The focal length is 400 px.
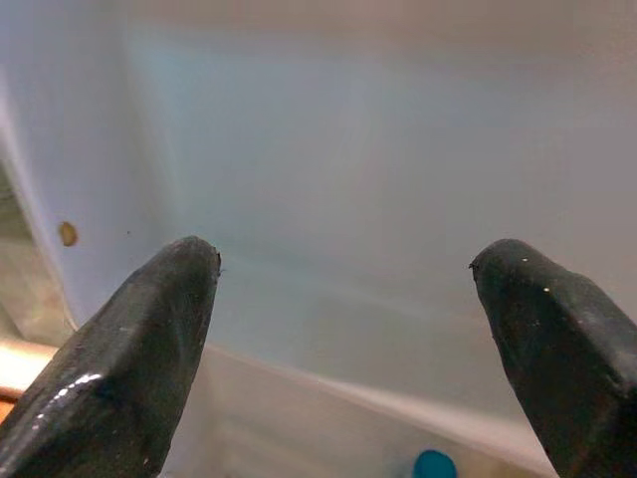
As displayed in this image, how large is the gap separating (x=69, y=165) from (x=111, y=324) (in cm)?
17.7

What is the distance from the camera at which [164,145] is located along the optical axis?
0.23m

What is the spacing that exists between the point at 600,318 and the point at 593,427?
0.66 inches

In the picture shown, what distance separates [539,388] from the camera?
0.242 ft

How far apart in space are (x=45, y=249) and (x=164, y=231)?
0.233ft

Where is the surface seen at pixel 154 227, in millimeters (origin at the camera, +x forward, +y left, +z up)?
(262, 106, 4)

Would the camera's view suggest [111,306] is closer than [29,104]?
Yes

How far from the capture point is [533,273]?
7.7 cm

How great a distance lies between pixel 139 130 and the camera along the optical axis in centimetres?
22.6

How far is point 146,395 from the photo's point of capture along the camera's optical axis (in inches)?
2.49

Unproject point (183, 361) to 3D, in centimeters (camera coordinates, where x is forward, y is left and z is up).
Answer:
(7.7, 2.6, -2.5)

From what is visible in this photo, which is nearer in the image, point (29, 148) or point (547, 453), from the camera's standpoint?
point (547, 453)

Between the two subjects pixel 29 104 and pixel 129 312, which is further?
pixel 29 104

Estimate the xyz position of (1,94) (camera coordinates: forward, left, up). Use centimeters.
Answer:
(16.9, 13.3, 5.9)

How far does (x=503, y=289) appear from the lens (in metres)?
0.09

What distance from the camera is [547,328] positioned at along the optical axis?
0.07 meters

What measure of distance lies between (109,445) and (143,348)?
0.045 feet

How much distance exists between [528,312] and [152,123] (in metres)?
0.21

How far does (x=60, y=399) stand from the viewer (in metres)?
0.05

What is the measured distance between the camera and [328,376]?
0.665 ft

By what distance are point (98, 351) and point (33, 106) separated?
6.80 inches
